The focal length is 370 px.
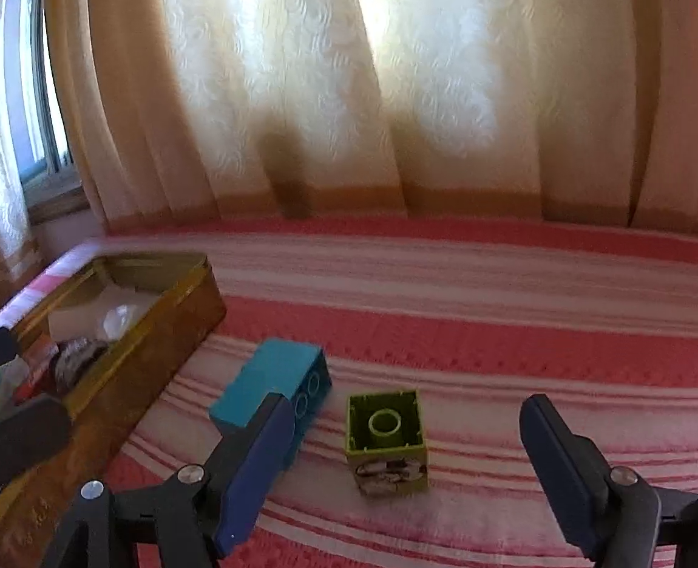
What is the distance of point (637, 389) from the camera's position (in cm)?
16.5

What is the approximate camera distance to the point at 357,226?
1.370ft

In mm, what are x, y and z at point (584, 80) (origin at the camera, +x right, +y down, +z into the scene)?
(219, -204, 269)

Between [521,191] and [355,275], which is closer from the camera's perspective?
[355,275]

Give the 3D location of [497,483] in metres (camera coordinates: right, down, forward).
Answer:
(0.066, 0.093, 0.145)

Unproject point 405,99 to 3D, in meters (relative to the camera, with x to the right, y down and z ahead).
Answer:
(0.052, -0.193, 0.352)

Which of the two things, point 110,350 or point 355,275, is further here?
point 355,275

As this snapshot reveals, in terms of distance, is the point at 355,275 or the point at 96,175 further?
the point at 96,175

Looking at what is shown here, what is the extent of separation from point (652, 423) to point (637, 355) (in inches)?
2.27

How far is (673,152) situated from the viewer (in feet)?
0.840

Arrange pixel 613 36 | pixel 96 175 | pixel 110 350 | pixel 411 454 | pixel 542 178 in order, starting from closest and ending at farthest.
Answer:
pixel 411 454 → pixel 110 350 → pixel 613 36 → pixel 542 178 → pixel 96 175

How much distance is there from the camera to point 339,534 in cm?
13.9

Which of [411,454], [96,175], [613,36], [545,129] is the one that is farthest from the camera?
[96,175]

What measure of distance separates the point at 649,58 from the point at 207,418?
18.67 inches

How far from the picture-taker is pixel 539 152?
0.333 metres

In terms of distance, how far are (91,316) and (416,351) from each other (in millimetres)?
339

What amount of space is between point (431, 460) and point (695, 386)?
6.99 inches

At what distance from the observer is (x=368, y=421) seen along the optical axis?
14.8cm

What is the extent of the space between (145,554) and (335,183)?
0.394 metres

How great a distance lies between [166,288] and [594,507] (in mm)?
368

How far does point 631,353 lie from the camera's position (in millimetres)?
190

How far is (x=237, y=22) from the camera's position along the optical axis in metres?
0.366

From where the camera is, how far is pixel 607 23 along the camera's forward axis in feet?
0.723
